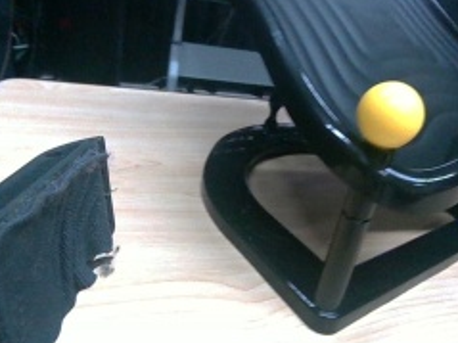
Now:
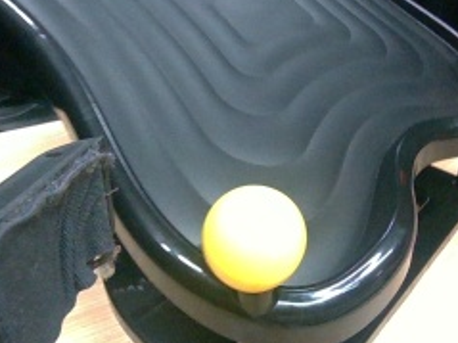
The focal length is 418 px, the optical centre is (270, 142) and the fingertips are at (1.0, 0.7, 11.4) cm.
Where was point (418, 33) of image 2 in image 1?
out of view
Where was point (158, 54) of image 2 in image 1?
[313, 23]
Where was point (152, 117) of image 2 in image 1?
[309, 54]
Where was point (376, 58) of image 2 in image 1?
[453, 80]
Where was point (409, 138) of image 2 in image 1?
out of view
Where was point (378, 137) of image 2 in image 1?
[451, 126]
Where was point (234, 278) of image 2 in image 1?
[370, 134]
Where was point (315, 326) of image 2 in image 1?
[400, 201]
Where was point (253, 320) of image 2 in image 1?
[367, 177]
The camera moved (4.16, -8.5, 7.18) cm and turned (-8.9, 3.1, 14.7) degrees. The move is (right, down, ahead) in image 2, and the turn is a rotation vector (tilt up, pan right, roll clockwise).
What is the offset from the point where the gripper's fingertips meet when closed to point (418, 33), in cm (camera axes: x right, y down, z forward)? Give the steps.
In image 1: out of view, so can't triangulate
Depth ≈ 30.8 cm
Right of the camera = (x − centre x) × depth ÷ focal length = (418 − 270) × 30.8 ÷ 418 = 10.9 cm
Down from the camera = (y − centre y) × depth ÷ focal length = (33 − 142) × 30.8 ÷ 418 = -8.0 cm
From the fingertips = (right, down, depth) − fingertips = (10.9, -8.0, 30.8) − (1.0, 0.7, 11.4) = (9.9, -8.7, 19.4) cm
Between the fingers? no
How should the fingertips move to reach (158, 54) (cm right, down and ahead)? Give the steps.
In image 1: (313, 23)
Lens distortion: small
Without the rotation = (313, 23) rotated by (8.9, -3.1, -14.7) degrees = (250, -55)
Parallax in y = -55 − 54 = -109 px
Pixels from centre = -55 − 142 = -197 px
Depth = (focal length × move down − pixels from centre × move ahead) ÷ parallax = (418 × (-8.5) − (-197) × 7.18) ÷ (-109) = (-3553 − (-1414.46)) ÷ (-109) = -2138.54 ÷ (-109) = 19.6 cm
Right of the camera = (x − centre x) × depth ÷ focal length = (158 − 270) × 19.6 ÷ 418 = -5.3 cm
Down from the camera = (y − centre y) × depth ÷ focal length = (54 − 142) × 19.6 ÷ 418 = -4.1 cm
From the fingertips = (right, down, depth) − fingertips = (-5.3, -4.1, 19.6) − (1.0, 0.7, 11.4) = (-6.3, -4.8, 8.2) cm
Between the fingers? no
